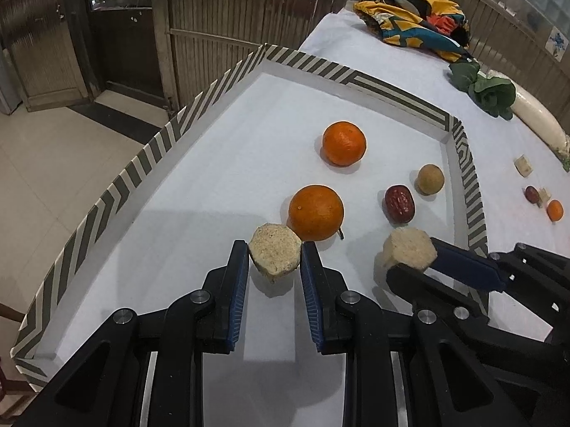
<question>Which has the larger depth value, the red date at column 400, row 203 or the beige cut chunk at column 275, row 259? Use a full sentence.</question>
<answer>Ranking the red date at column 400, row 203 and the beige cut chunk at column 275, row 259 by depth, the farther comes out as the red date.</answer>
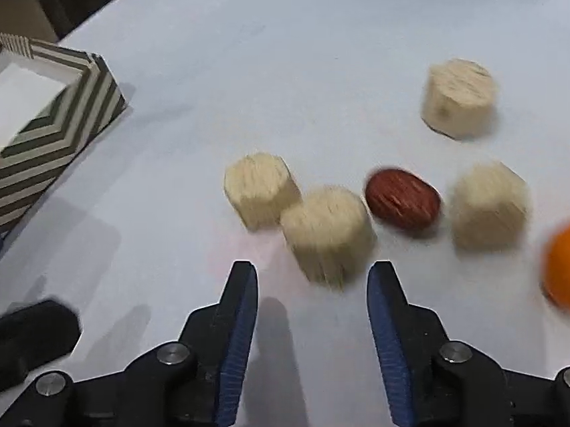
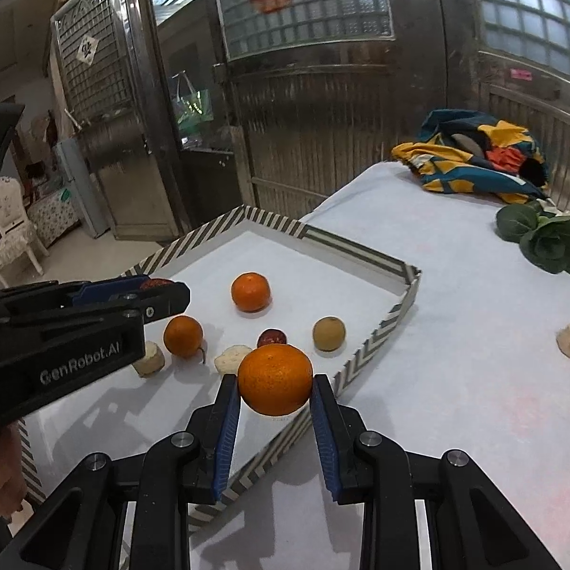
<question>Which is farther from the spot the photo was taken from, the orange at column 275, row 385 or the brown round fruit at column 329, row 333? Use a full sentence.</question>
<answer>Of the two, the orange at column 275, row 385 and the brown round fruit at column 329, row 333, the farther is the brown round fruit.</answer>
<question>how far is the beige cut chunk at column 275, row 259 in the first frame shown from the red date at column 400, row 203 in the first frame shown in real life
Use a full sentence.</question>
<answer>The Euclidean distance from the red date at column 400, row 203 in the first frame shown to the beige cut chunk at column 275, row 259 in the first frame shown measures 0.100m.</answer>
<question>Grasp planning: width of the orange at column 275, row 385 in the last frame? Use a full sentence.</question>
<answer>A gripper closing on the orange at column 275, row 385 in the last frame needs an opening of about 0.031m.</answer>
